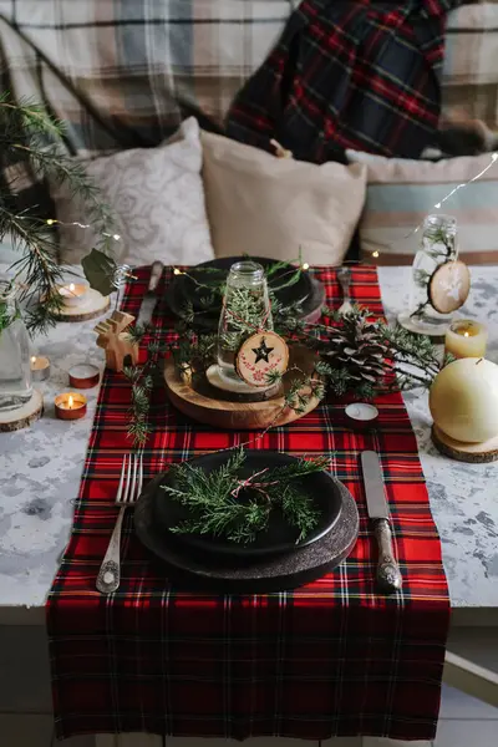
[request] How much distance separates the camera from the embroidered white pillow @ x=145, y=204, in feet? Digits only.
[reply] 10.1
[request] Any idea how far the embroidered white pillow @ x=145, y=204 is from the cedar sprig @ x=238, y=511, in feet? Digits only.
[reply] 4.7
[request] Find out if the beige pillow @ x=279, y=203 is farther than 20 ft from the camera
Reply YES or NO.
[reply] NO
[request] Straight-line distance, the beige pillow @ x=279, y=203 to the black ceramic plate @ x=277, y=522, in feet? Digits only.
[reply] 4.8
[request] 5 ft: is point x=425, y=177 farther than that from the camera? Reply YES or NO.
[reply] YES
[request] So how far away from us is the black ceramic plate @ x=277, y=522 in this picture, in feet? Digits only.
[reply] 5.8
[request] Give me the range from the camera to point x=141, y=100. (in feet) Digits only.
[reply] 10.8
